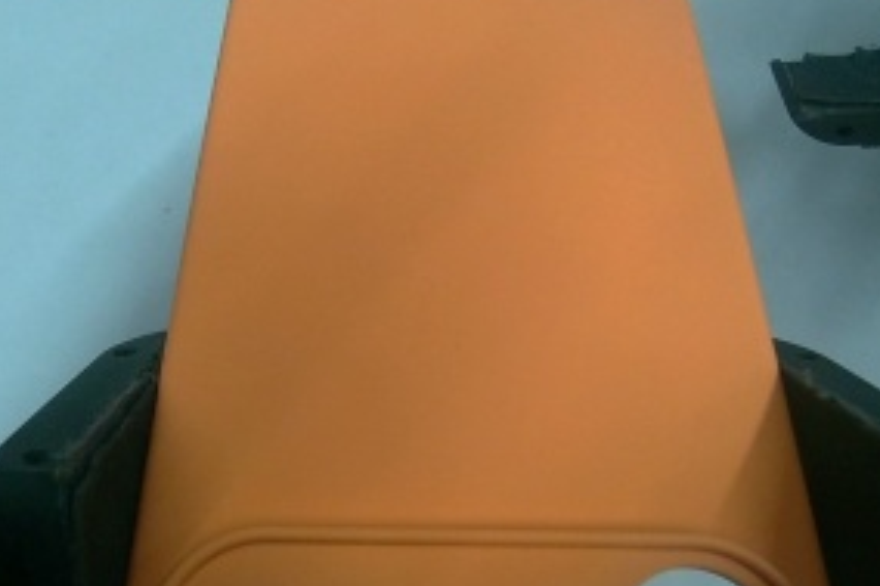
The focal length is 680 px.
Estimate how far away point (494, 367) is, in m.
0.073
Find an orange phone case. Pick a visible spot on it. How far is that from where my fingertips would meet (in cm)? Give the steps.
Where the fingertips would meet: at (450, 370), depth: about 11.4 cm
Orange phone case: at (472, 426), depth: about 7.0 cm
Ahead = object depth - fingertip depth = 7.0 - 11.4 = -4.4 cm
Right of the fingertips: about -0.1 cm
Down from the fingertips: about 0.3 cm
Straight-line distance = sqrt(ahead^2 + right^2 + down^2) = sqrt((-4.4)^2 + (-0.1)^2 + 0.3^2) = 4.4 cm
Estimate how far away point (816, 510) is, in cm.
7.0
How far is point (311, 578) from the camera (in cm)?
6.3
